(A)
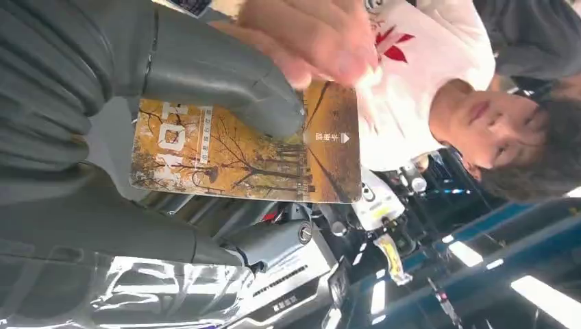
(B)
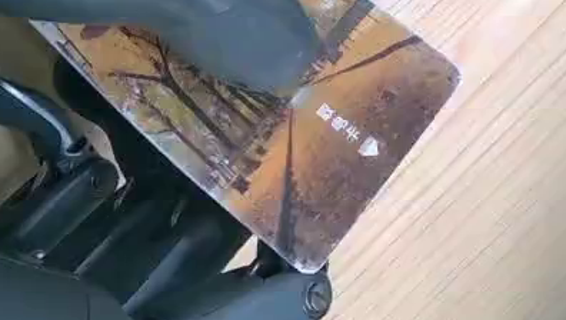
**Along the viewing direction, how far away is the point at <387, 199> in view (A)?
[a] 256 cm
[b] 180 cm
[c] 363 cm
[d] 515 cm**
[b] 180 cm

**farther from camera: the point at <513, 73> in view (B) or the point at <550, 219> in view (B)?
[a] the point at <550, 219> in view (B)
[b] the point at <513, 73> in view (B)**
[a] the point at <550, 219> in view (B)

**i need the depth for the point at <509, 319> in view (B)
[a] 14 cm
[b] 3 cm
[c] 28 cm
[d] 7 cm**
[c] 28 cm

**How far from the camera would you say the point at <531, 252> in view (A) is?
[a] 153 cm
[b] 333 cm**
[b] 333 cm

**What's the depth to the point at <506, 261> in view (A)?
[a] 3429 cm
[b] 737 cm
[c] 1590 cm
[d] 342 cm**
[d] 342 cm

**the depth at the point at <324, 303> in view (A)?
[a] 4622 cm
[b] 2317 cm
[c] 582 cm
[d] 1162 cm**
[c] 582 cm

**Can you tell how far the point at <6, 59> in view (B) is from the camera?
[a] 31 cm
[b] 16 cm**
[b] 16 cm

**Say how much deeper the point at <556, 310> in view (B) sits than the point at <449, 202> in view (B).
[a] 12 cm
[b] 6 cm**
[b] 6 cm

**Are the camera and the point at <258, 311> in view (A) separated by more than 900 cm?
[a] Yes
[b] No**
[b] No

